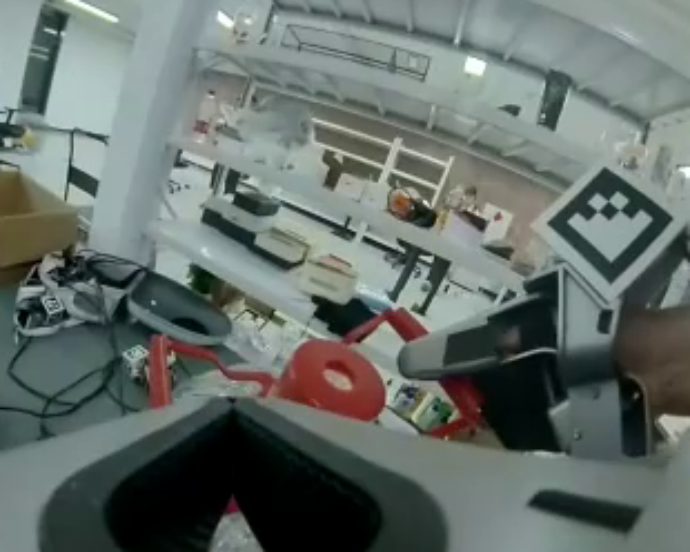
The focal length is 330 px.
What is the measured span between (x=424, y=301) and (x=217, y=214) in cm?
279.3

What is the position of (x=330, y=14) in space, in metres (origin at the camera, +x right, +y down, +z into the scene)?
(0.014, -1.330, 1.462)

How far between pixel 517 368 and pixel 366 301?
1.300 m

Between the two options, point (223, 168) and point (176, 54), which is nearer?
point (176, 54)

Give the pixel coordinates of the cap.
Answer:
(337, 381)

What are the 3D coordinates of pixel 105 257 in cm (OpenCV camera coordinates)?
(-98.3, -5.9, 115.7)

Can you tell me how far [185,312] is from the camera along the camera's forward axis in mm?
1291

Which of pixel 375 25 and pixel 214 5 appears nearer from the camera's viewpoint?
pixel 214 5

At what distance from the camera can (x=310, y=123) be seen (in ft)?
4.604

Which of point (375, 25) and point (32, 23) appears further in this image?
point (32, 23)

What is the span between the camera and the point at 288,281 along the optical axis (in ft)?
4.540

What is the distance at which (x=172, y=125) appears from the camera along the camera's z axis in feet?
3.909

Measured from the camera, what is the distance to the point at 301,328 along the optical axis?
6.068 ft

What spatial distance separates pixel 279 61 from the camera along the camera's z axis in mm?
1032

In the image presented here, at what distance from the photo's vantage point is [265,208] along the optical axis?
62.56 inches

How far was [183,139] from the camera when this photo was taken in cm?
120.1

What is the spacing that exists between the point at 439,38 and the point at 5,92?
4.895 m

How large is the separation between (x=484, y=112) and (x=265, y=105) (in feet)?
2.830
